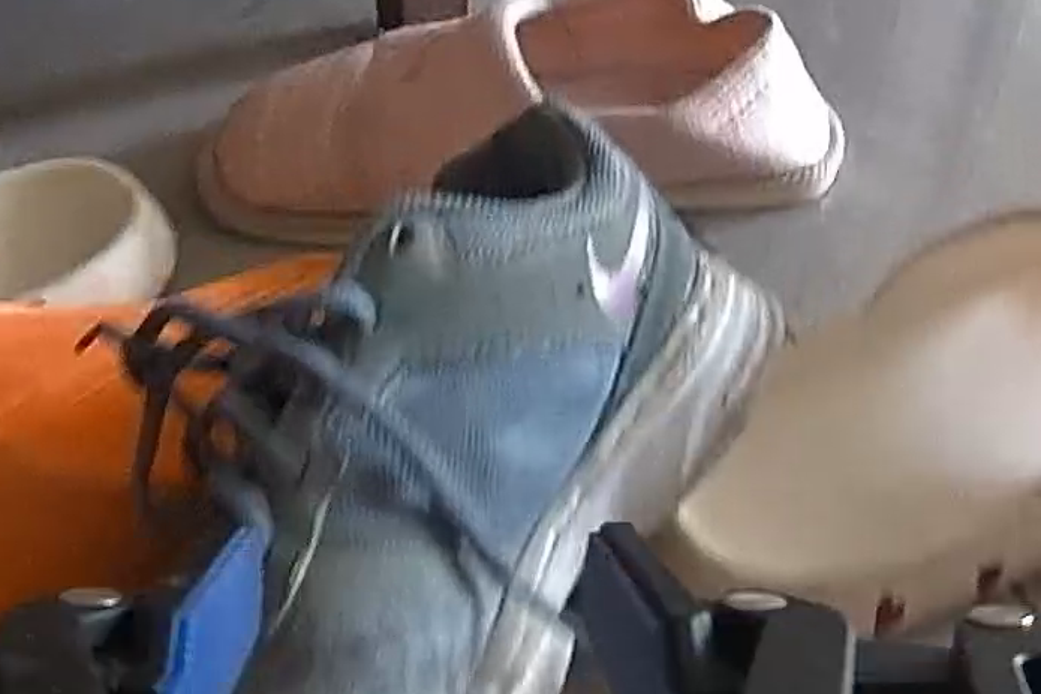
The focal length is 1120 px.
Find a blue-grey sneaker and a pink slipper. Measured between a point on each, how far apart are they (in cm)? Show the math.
Blue-grey sneaker: at (523, 358), depth ~ 22.2 cm
Pink slipper: at (707, 95), depth ~ 36.1 cm
Difference across the image ~ 10.4 cm
Depth difference = 36.1 - 22.2 = 13.9 cm
Distance = sqrt(difference across the image**2 + depth difference**2) = sqrt(10.4**2 + 13.9**2) = 17.4 cm
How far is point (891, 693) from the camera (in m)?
0.084
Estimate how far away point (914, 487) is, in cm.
26.9
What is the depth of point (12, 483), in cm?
23.9
